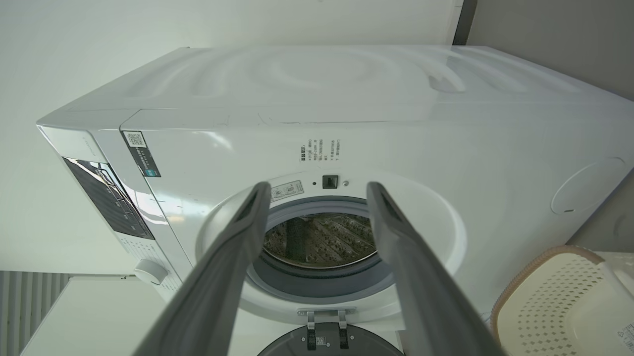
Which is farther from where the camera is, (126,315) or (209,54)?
(126,315)

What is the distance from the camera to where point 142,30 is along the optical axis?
69.4 centimetres

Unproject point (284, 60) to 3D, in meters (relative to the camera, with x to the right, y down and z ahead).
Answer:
(-0.065, -0.247, 0.526)

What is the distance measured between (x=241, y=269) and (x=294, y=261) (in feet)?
1.953

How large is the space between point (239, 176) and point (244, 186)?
0.016 meters

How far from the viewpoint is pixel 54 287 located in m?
1.357

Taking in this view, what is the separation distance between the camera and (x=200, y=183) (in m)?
0.319

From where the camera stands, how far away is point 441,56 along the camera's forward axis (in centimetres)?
57.9

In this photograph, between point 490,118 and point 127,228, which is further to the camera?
point 127,228

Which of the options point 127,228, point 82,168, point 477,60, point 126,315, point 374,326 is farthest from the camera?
point 126,315

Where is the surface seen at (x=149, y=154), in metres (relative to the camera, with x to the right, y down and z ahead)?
(-0.198, -0.025, 0.291)

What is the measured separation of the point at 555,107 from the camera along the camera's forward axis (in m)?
0.312

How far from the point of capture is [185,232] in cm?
37.9

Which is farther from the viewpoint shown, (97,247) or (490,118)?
(97,247)

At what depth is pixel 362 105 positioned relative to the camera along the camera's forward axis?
0.315 meters

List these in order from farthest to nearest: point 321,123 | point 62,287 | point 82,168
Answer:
1. point 62,287
2. point 82,168
3. point 321,123

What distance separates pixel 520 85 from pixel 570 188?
0.180m

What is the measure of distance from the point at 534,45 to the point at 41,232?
6.644ft

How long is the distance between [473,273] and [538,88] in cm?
35.4

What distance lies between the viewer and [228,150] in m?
0.290

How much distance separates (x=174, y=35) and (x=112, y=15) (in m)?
0.170

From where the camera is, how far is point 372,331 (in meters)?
0.623

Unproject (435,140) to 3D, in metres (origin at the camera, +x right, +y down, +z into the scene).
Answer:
(0.144, -0.041, 0.291)
